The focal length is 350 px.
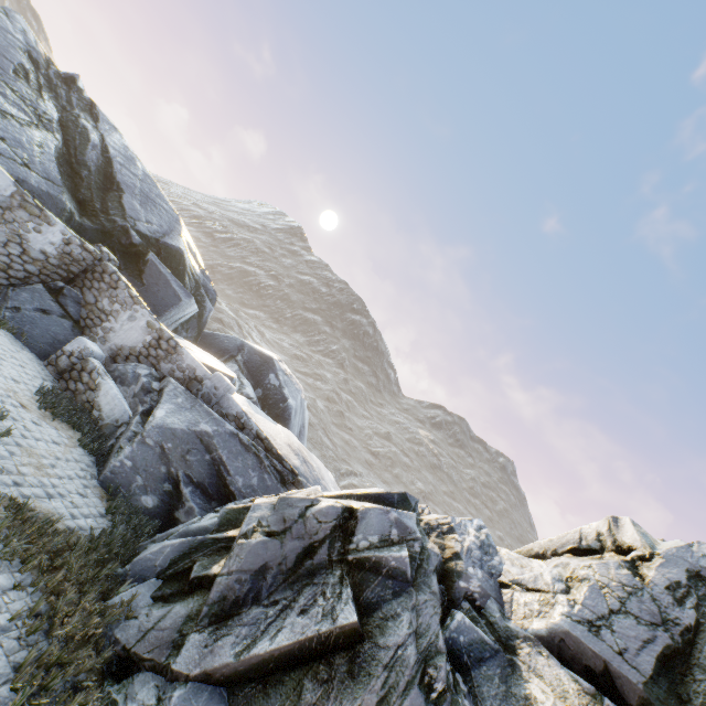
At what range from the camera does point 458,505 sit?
6831 centimetres

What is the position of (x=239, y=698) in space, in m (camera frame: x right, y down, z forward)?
(-1.41, 4.31, 4.40)

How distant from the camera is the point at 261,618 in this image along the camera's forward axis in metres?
4.88

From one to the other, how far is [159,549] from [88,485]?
2.54 m

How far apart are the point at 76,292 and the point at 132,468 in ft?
22.4

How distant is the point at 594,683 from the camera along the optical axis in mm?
4445

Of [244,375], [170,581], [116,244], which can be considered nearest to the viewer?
[170,581]

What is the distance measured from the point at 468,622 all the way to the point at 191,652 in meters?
3.75

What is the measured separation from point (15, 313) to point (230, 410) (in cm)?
654

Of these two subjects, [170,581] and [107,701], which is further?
[170,581]

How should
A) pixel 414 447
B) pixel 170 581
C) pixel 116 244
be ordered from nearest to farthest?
pixel 170 581 → pixel 116 244 → pixel 414 447

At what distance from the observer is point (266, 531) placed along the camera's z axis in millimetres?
5859

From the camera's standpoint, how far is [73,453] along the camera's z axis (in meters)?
7.72

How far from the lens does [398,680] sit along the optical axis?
424cm

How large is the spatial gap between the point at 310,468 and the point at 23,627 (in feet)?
39.6

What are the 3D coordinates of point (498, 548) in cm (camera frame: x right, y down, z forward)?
(299, 403, 727)

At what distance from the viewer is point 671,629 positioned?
15.3ft

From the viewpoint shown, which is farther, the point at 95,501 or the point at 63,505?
the point at 95,501

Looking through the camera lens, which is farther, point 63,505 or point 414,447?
point 414,447

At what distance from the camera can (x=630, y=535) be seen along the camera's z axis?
6.17 metres

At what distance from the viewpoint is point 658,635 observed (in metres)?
4.57

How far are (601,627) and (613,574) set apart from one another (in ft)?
3.08

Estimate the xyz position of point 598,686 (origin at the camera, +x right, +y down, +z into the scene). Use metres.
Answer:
(3.07, 4.17, 4.41)
